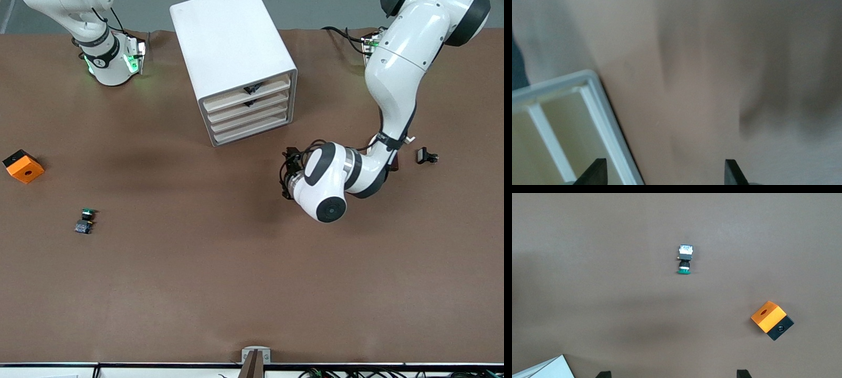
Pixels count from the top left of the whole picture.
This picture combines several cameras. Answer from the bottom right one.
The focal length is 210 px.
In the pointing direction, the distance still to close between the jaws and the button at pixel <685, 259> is 0.426 m.
